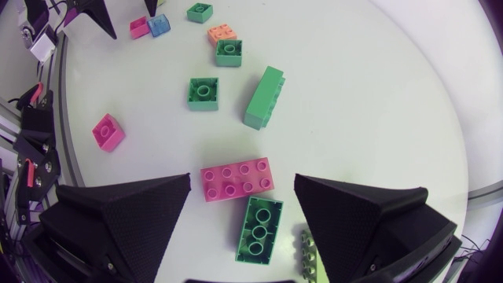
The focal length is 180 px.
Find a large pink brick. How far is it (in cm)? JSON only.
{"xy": [237, 178], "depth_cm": 15.6}
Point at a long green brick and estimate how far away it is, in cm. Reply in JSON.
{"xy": [265, 97], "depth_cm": 17.1}
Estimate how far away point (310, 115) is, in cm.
20.4
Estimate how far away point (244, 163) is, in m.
0.162
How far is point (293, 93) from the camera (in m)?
0.212
